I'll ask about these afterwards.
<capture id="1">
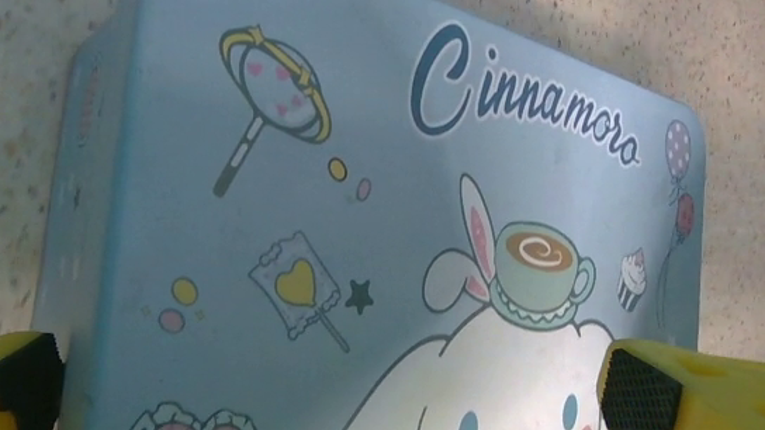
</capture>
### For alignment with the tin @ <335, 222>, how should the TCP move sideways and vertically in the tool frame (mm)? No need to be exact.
right: 1 mm, up: 23 mm

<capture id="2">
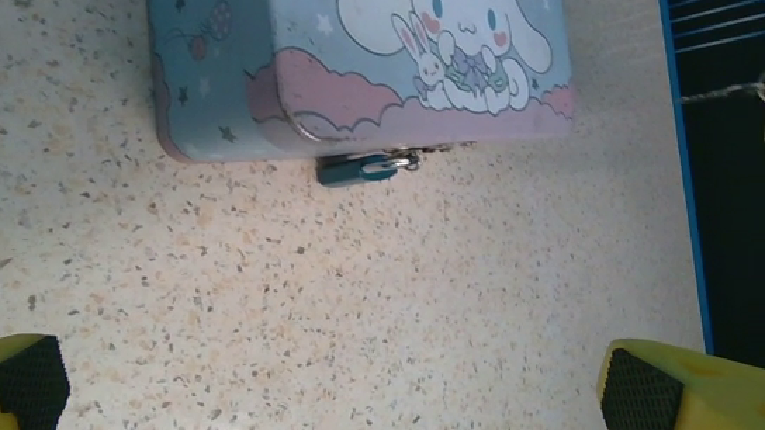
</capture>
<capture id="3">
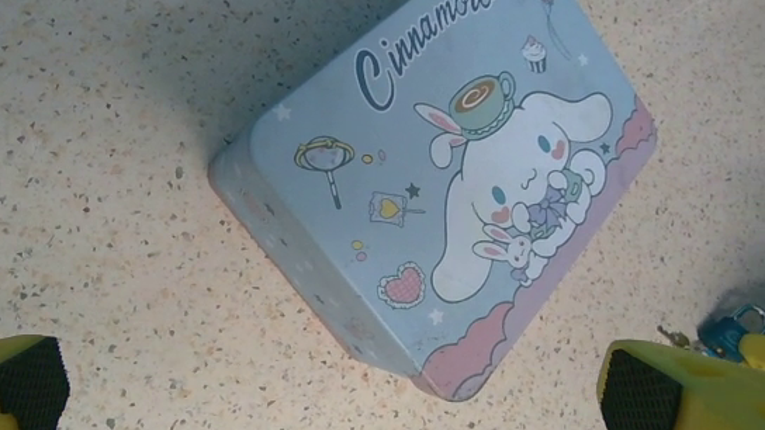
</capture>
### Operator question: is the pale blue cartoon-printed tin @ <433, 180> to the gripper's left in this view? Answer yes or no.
no

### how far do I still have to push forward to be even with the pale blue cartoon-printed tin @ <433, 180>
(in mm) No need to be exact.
114 mm

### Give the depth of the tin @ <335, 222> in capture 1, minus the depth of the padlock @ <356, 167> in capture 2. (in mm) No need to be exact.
-138 mm

